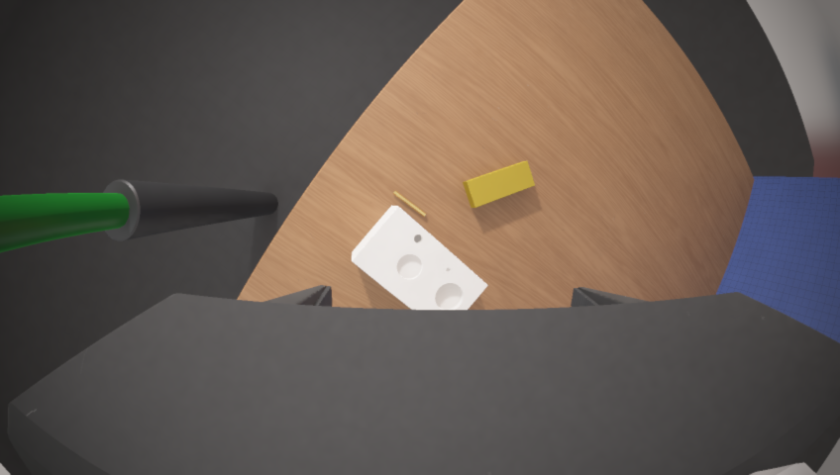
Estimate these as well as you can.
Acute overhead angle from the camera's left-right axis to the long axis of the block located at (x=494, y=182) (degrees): 20
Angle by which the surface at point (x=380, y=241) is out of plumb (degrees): 90
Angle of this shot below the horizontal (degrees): 78
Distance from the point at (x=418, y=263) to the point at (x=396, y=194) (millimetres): 102
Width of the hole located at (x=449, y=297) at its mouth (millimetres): 36
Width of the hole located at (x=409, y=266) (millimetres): 30
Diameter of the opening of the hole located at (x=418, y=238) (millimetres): 10
